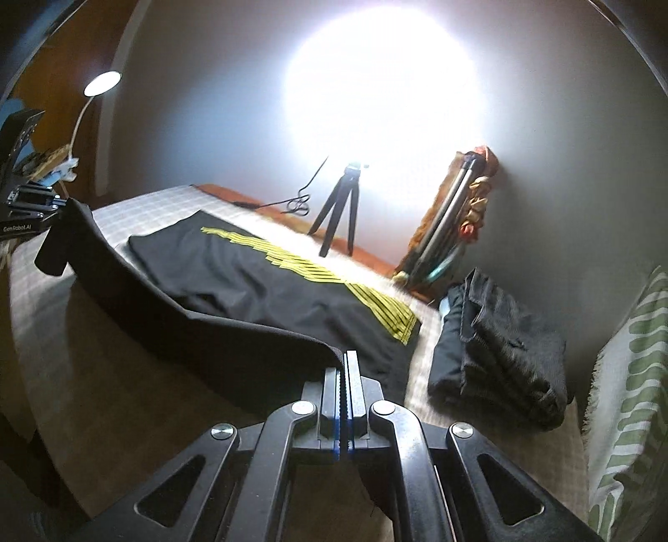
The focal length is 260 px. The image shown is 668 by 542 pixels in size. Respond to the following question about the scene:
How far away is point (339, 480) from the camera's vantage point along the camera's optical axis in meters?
0.17

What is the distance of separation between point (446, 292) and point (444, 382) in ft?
0.76

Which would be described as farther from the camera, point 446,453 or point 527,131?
point 527,131

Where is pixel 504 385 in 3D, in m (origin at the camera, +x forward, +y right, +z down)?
(0.237, 0.196, 0.112)

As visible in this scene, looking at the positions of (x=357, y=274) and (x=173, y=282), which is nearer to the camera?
(x=173, y=282)

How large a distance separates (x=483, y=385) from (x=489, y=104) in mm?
483

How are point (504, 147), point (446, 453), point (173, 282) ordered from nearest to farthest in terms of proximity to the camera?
point (446, 453)
point (173, 282)
point (504, 147)

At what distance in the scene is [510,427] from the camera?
27.4 centimetres

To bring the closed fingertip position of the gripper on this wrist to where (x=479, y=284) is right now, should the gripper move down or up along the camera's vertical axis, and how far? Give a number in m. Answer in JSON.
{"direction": "up", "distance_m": 0.044}

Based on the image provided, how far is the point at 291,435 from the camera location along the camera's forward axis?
0.211 feet

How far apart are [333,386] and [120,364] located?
228mm

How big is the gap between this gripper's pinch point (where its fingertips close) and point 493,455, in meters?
0.09

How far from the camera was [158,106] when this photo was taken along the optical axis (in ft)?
2.10

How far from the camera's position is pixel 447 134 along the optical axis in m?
0.39

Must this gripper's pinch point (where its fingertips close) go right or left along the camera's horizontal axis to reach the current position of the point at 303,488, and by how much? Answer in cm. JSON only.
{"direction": "left", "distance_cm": 2.7}

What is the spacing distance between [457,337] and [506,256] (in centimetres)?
25.8

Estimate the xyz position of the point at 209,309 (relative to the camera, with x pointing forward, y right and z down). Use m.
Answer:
(0.252, -0.135, 0.021)

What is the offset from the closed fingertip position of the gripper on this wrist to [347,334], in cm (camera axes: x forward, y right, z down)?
(18.5, 1.4, 2.0)

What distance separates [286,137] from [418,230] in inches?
14.72

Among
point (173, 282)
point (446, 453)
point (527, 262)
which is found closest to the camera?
point (446, 453)

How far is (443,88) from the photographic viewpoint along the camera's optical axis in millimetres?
349

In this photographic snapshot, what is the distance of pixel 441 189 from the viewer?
0.44 meters

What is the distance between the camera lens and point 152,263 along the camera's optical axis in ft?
0.99

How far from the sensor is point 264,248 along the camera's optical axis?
0.43 meters

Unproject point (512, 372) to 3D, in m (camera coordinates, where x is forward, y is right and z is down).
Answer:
(0.235, 0.203, 0.096)

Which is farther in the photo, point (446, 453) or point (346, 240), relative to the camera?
point (346, 240)

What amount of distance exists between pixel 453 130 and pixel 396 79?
15.1 cm
